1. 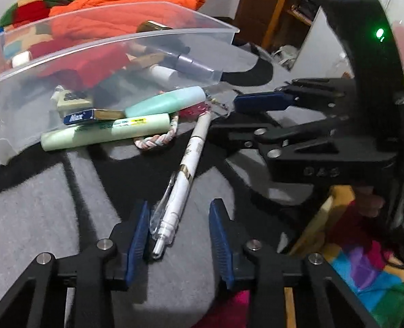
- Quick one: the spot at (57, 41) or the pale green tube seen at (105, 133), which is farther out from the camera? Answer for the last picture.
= spot at (57, 41)
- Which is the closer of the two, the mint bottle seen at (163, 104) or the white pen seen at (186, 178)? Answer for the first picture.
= white pen
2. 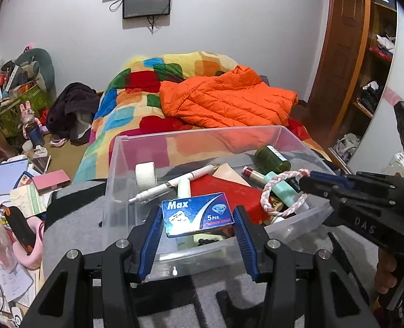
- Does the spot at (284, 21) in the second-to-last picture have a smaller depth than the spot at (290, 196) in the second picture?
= no
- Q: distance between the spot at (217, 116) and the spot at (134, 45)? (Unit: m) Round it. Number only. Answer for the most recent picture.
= 1.34
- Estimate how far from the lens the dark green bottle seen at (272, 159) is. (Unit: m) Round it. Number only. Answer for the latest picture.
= 0.25
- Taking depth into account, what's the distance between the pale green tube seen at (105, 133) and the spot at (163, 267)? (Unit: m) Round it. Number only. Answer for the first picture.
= 0.10
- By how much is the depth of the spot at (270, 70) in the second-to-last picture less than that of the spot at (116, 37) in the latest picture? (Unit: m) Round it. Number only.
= 0.82
